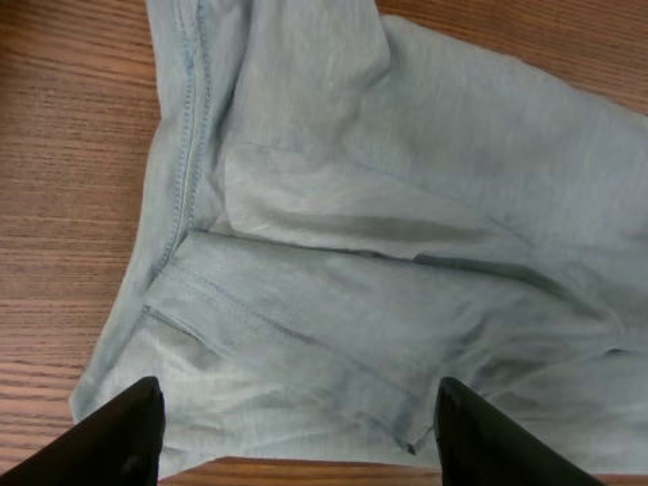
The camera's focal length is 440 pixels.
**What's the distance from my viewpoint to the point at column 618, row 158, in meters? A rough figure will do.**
0.23 meters from the camera.

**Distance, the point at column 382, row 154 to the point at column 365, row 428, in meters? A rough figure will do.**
0.14 meters

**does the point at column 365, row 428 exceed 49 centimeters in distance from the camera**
no

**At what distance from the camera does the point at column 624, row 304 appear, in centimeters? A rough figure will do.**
About 25 centimeters.

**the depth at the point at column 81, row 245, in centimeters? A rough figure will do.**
The camera is 18 centimeters from the point at column 81, row 245.

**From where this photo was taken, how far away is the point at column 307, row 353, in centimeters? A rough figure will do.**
Looks like 21 centimeters.

